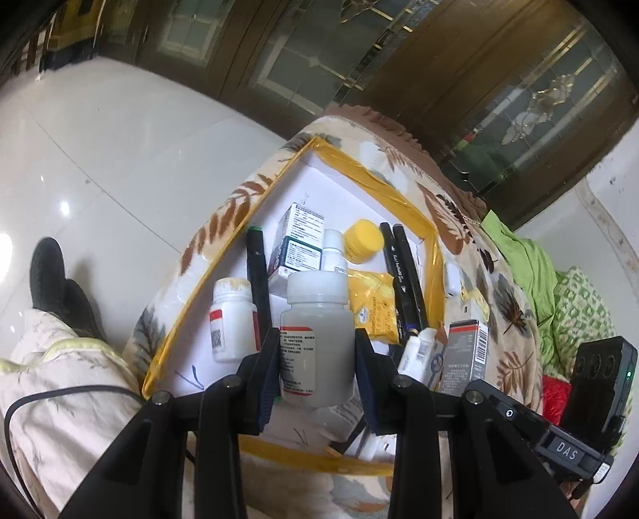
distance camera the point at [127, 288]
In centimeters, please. Roughly 48.4 cm
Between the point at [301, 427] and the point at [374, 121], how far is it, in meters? Roughly 0.656 m
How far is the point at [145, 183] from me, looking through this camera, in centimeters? Roughly 62.4 cm
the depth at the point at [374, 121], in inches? Roughly 21.5 in
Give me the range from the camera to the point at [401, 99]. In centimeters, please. Roughly 78.5 cm
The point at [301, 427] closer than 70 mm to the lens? No
